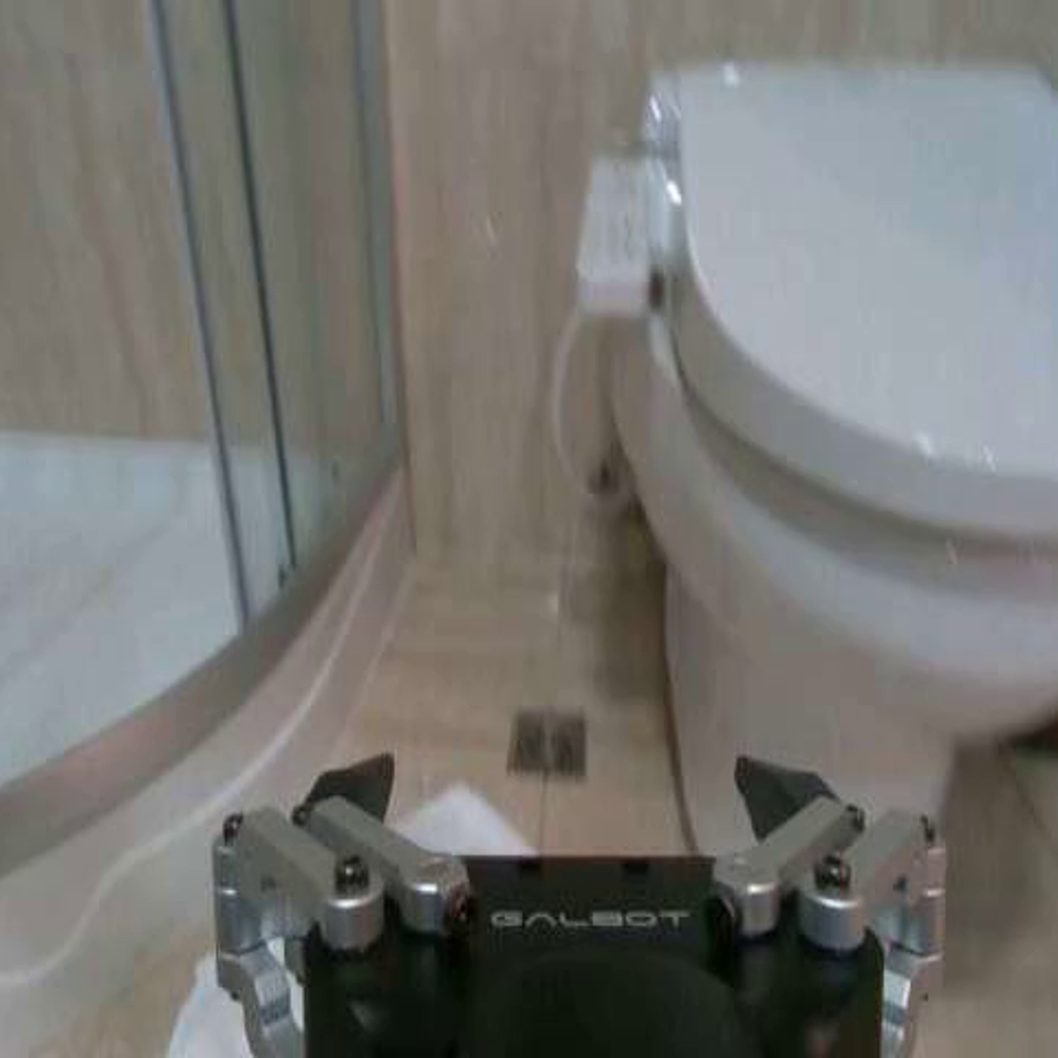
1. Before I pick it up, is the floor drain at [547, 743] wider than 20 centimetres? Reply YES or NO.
NO
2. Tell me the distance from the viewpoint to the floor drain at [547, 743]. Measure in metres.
0.918 metres
